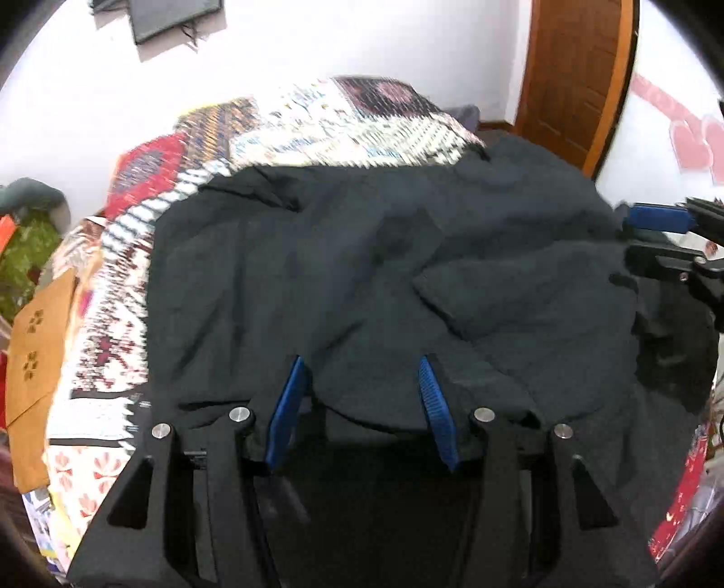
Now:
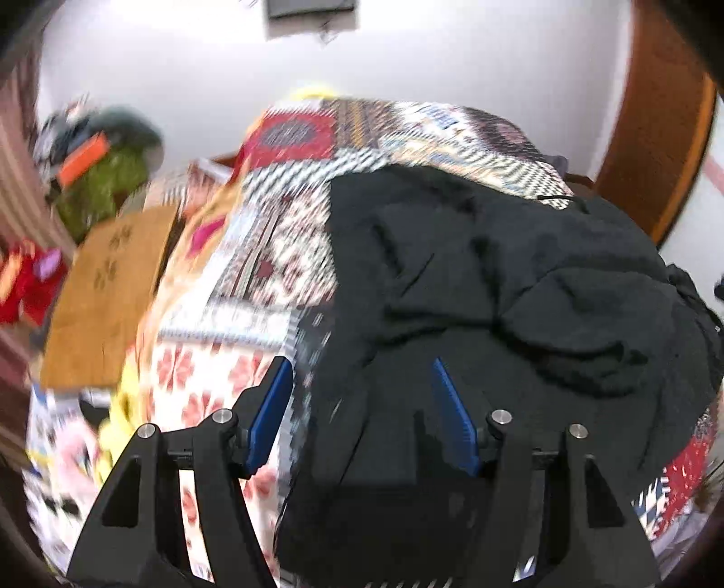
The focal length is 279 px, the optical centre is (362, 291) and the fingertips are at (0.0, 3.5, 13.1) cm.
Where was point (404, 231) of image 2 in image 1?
[197, 271]
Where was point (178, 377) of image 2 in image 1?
[66, 478]
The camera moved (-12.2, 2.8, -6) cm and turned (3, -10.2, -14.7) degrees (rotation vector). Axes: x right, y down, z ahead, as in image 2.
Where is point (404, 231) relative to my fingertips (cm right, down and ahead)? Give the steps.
Match in image 1: (197, 271)
Lens distortion: too large to triangulate
Depth: about 26.0 cm
Right of the camera = (x - centre x) * depth / focal length = (404 - 362) * 26.0 / 279 = 3.9 cm
Down from the camera = (y - centre y) * depth / focal length = (231 - 291) * 26.0 / 279 = -5.6 cm
From the fingertips = (right, down, depth) - fingertips = (3.9, -5.6, 26.0) - (0.0, 3.5, 13.1) = (3.9, -9.1, 12.9) cm
Between the fingers? no
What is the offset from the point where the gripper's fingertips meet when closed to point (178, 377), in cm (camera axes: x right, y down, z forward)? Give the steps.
Match in image 1: (66, 478)
Lens distortion: too large to triangulate
Depth: about 18.4 cm
Right of the camera: about -15.1 cm
Down from the camera: about 7.1 cm
From the fingertips = (right, down, depth) - fingertips = (-15.1, 7.1, 18.4) - (0.0, 3.5, 13.1) = (-15.1, 3.6, 5.3) cm
Between the fingers? no
